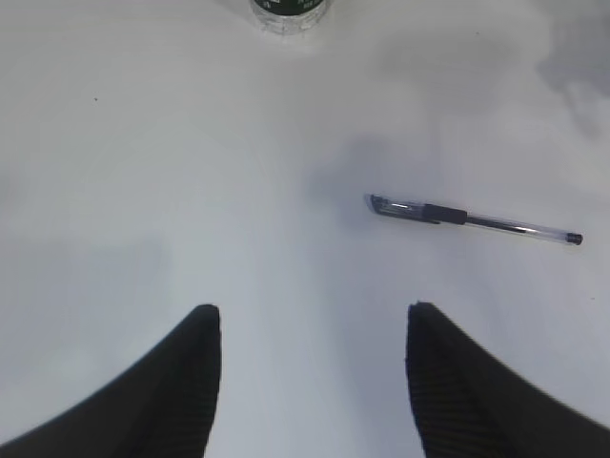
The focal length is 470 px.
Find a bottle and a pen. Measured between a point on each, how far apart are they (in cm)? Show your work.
Bottle: pixel (282, 16), depth ≈ 34.1 cm
Pen: pixel (431, 214), depth ≈ 32.9 cm
Difference across the image ≈ 17.7 cm
Depth difference = 34.1 − 32.9 = 1.2 cm
Total distance = √(difference across the image² + depth difference²) = √(17.7² + 1.2²) = 17.7 cm
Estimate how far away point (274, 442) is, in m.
0.297
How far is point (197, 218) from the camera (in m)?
0.330
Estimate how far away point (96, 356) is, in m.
0.306
